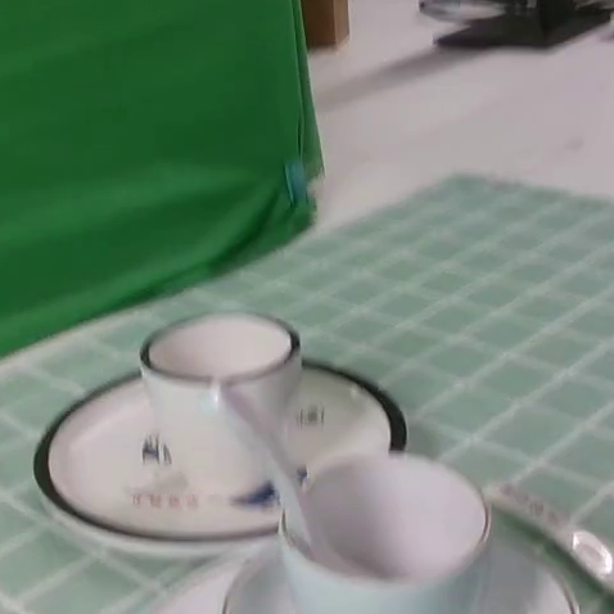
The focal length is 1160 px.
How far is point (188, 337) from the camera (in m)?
0.57
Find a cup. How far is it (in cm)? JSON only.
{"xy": [398, 513], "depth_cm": 43.3}
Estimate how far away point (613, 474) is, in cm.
57.9
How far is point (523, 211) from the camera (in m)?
0.94
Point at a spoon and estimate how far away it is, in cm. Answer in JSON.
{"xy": [610, 561], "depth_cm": 50.0}
